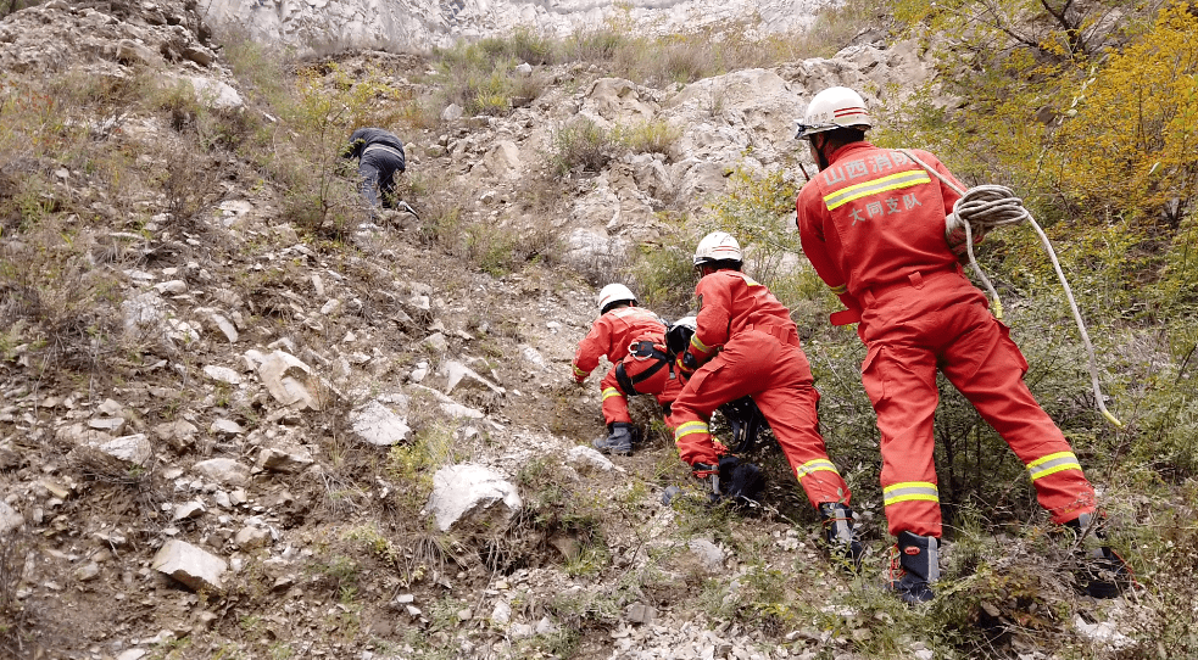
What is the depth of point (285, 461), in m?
2.996
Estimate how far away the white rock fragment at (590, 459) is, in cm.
349.6
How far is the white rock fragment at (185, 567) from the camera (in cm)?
241.8
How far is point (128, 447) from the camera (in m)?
2.701
